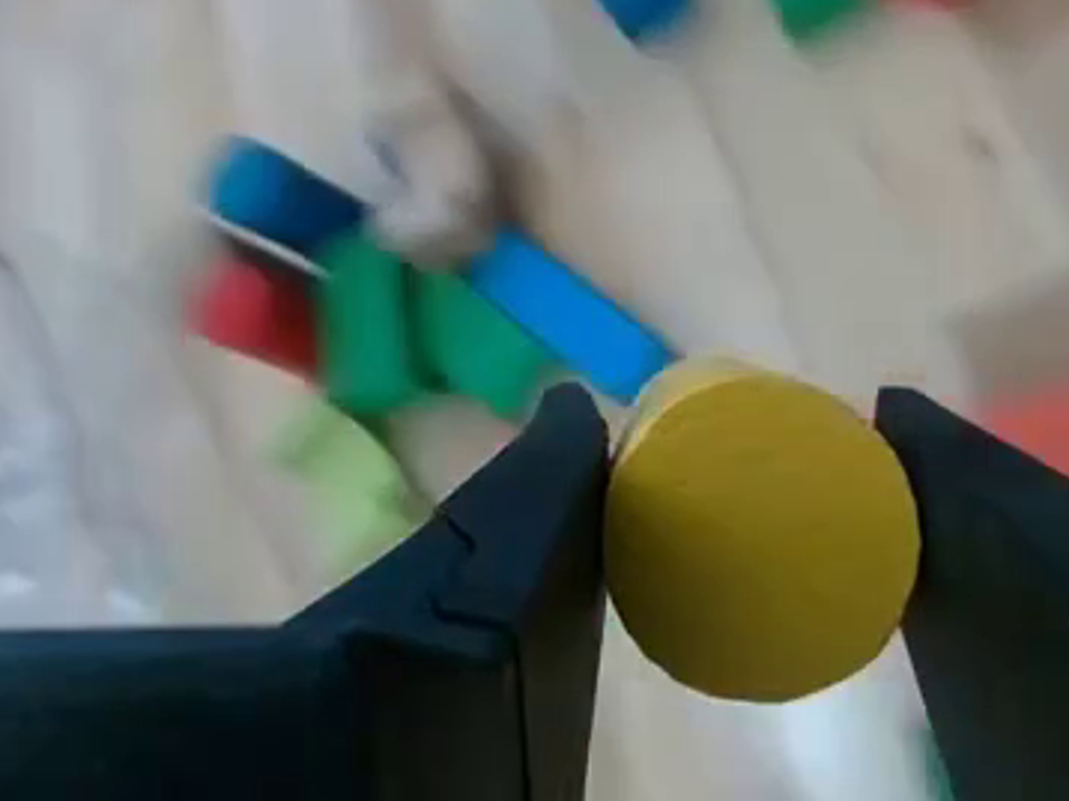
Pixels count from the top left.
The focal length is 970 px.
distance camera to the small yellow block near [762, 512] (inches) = 3
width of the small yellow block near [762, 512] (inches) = 1
